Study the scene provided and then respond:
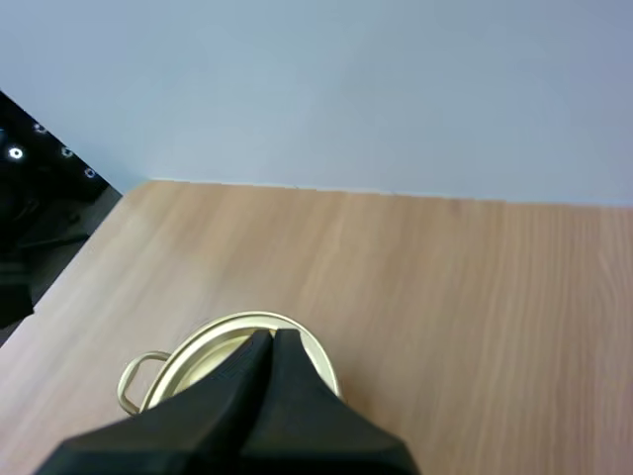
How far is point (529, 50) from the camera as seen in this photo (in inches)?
10.51

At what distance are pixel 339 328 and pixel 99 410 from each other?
0.285 metres

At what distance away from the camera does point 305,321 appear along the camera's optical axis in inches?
15.63

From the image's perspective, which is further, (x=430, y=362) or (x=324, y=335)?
(x=324, y=335)

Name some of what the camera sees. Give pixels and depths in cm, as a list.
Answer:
- lidded pot (189, 361): 32.8 cm

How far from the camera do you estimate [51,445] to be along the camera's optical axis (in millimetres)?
412

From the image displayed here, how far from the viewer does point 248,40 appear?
1.133 ft

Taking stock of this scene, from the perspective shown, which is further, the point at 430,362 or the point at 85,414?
the point at 85,414

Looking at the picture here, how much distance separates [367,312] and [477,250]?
123 millimetres

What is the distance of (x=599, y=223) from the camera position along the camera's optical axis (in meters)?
0.348

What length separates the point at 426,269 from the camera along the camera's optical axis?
383 mm

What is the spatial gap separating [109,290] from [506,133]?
20.79 inches

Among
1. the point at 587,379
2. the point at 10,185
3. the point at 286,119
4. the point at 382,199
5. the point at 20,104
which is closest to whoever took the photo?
the point at 587,379

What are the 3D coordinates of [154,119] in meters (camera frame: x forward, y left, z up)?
(0.508, 0.219, 0.163)

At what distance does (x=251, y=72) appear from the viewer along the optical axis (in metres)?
0.378

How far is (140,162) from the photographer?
63.2cm

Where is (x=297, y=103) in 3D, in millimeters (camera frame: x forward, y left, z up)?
(391, 22, 141)

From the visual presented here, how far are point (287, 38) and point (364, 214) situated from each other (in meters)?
0.208
